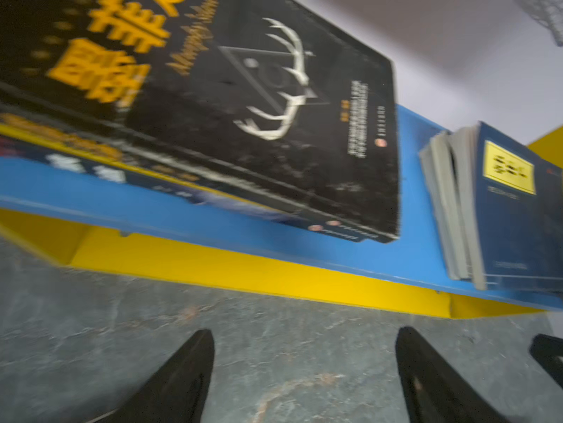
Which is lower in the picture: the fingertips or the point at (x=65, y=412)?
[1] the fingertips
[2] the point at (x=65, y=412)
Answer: 2
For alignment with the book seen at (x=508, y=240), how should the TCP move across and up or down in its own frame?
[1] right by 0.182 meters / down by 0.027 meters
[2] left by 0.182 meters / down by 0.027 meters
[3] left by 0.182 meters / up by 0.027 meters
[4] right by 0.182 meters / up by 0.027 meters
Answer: 1
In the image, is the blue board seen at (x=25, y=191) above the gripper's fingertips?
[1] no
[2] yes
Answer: 2
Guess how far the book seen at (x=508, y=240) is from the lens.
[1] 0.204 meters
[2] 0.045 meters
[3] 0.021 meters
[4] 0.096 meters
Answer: 1
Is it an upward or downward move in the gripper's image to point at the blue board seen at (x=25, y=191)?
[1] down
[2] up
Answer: 2
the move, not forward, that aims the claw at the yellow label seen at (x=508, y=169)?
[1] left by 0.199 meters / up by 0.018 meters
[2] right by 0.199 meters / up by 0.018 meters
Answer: 2
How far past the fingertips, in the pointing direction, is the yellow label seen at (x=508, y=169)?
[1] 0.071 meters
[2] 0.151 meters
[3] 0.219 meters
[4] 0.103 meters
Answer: 2
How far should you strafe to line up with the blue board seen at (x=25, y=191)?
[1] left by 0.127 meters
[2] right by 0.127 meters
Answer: 1
